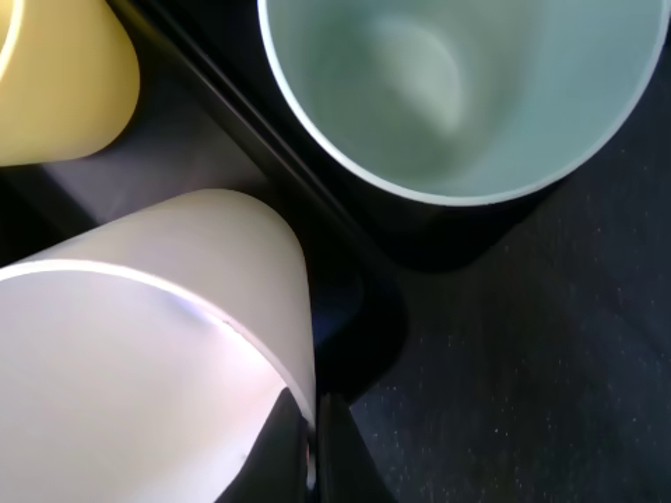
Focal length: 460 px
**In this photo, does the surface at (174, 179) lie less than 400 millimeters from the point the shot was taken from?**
yep

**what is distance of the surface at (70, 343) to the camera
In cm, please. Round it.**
11 centimeters

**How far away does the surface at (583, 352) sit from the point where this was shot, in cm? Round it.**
18 centimeters

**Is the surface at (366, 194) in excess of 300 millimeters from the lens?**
nope

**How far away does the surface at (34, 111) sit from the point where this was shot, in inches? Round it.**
4 inches

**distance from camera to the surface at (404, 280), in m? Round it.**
0.17 meters

